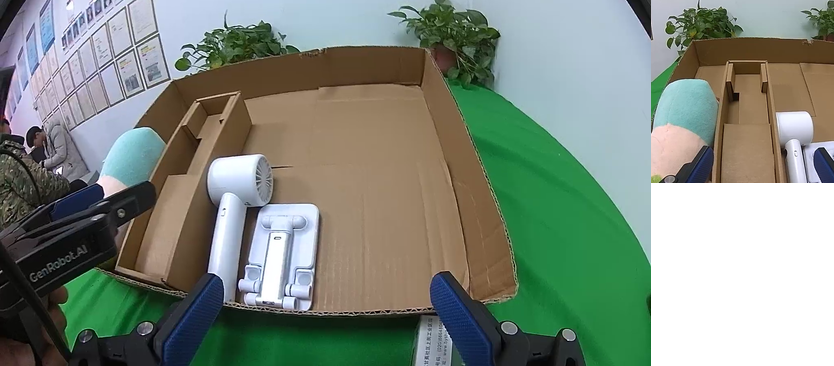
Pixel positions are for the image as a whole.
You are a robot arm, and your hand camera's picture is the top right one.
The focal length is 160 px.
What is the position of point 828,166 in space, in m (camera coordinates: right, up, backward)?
(0.053, -0.047, -0.078)

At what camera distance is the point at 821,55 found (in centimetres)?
36.9

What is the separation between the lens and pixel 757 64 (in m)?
0.30

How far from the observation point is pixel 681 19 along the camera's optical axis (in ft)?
3.05

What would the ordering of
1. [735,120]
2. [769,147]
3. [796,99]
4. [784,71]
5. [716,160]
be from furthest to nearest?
1. [784,71]
2. [796,99]
3. [735,120]
4. [769,147]
5. [716,160]

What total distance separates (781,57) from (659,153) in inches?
13.53

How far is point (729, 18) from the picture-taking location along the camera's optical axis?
1.10 meters

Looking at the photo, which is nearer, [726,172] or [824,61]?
[726,172]

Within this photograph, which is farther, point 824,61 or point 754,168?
point 824,61

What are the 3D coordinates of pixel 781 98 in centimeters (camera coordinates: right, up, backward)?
(8.0, -1.5, -31.3)

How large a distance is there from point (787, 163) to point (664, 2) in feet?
4.69

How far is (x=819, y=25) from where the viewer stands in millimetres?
887

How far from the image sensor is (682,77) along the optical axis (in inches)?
12.24

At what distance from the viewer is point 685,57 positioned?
0.32 m

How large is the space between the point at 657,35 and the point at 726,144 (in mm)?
1380

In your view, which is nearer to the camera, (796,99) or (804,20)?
(796,99)

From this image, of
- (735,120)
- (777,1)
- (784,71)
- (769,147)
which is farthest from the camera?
(777,1)

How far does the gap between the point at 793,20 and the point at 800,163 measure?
1.14m

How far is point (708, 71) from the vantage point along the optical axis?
38.8 cm

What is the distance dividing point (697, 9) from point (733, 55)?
921 millimetres

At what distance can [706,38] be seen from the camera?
2.936 ft

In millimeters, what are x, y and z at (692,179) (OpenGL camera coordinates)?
(-30, -49, -75)

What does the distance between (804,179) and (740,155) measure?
0.09 meters
